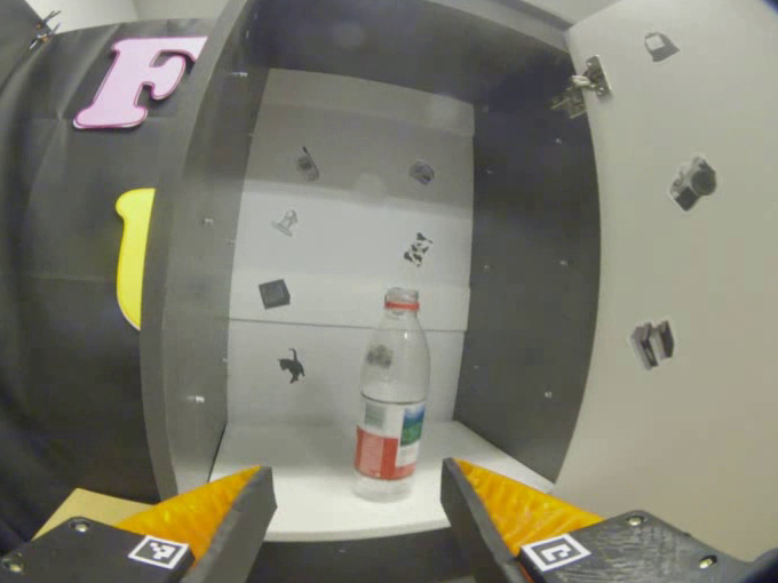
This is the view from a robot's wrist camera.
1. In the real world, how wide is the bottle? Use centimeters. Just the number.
5.6
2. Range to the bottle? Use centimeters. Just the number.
29.4
